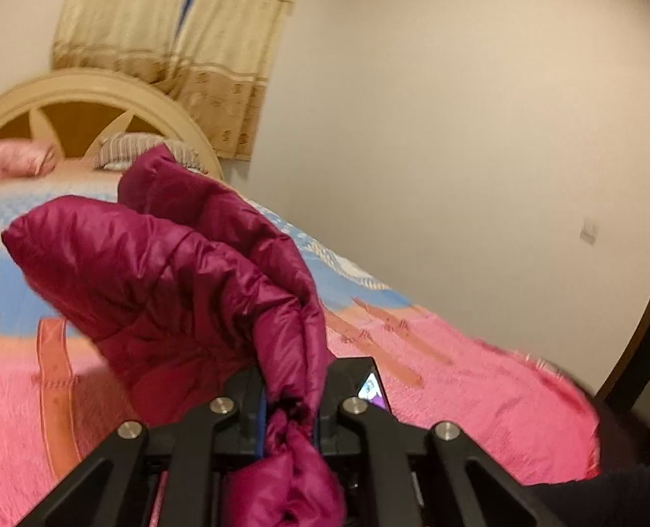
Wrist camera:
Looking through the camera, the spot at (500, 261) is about 4.2 ft away.
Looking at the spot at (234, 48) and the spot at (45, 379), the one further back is the spot at (234, 48).
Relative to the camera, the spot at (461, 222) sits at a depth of 4.5 ft.
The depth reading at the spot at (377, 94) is 5.2 ft.
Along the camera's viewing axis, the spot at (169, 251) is 0.3 ft out.
